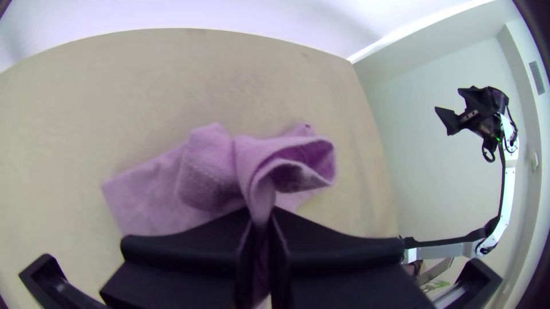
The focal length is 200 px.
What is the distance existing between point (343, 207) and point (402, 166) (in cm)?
139.7

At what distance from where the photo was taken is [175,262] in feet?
0.129

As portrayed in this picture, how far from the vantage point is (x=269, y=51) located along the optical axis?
1.367 feet

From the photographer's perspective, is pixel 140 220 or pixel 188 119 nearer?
pixel 140 220

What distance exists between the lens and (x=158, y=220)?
209mm

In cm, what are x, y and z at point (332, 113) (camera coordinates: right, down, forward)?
(18.9, -11.9, 49.5)

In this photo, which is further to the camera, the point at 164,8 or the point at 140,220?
the point at 164,8

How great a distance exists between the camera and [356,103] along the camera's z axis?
60.1 centimetres

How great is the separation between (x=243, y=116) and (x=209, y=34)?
0.195 metres

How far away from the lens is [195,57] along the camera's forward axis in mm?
309

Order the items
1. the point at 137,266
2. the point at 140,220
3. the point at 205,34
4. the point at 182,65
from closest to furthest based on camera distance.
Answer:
the point at 137,266 → the point at 140,220 → the point at 182,65 → the point at 205,34

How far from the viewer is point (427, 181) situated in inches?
45.89

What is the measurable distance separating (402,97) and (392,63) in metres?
0.343

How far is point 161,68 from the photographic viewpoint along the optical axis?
27.1 centimetres

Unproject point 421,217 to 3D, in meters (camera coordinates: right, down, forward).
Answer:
(1.308, 0.486, 1.165)

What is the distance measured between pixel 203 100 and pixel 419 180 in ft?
5.540

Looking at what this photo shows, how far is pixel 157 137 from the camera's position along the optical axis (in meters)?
0.253

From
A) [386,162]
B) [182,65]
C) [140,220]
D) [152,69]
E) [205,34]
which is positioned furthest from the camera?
[386,162]

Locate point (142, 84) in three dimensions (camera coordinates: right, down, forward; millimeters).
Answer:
(-182, -113, 251)

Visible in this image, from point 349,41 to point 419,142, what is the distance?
1.174 m

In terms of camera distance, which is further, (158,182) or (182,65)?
(182,65)

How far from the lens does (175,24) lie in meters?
0.358

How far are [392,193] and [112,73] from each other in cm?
90.0
